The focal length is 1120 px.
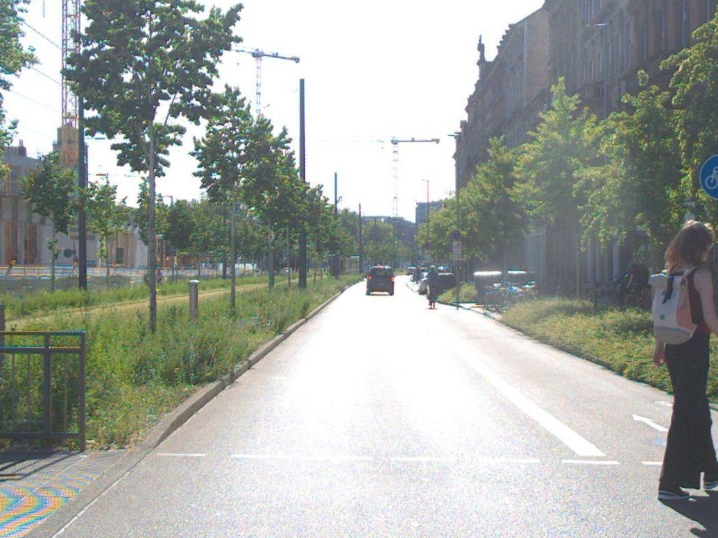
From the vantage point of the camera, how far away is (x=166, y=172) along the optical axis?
55.3 ft

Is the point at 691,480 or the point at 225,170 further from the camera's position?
the point at 225,170

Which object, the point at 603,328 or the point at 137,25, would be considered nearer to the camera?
the point at 137,25

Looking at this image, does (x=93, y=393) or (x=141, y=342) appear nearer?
(x=93, y=393)

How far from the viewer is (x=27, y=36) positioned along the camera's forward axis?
212ft

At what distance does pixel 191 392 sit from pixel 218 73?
5877 mm

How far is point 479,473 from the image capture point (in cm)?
879

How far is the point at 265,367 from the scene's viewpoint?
17890 millimetres

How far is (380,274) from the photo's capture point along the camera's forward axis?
243 ft

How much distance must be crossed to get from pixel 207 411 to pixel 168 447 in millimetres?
2449

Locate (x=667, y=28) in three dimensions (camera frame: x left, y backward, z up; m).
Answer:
(-11.44, -41.20, 8.49)

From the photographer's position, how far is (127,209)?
186 ft

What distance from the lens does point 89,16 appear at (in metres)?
16.6

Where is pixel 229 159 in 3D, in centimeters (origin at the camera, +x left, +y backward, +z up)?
(298, -2596, 241)

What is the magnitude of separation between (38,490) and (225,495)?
1.27m

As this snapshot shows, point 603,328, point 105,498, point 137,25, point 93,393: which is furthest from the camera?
point 603,328

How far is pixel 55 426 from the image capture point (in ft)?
31.9

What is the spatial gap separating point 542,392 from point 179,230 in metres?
62.8

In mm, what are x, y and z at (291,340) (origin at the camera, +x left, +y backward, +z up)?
(1496, -25073, -1524)

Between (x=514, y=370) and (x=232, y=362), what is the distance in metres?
5.09

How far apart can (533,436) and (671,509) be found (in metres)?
3.30

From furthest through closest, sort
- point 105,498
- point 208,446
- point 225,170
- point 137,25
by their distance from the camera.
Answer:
1. point 225,170
2. point 137,25
3. point 208,446
4. point 105,498

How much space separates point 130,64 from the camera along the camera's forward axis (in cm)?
1604
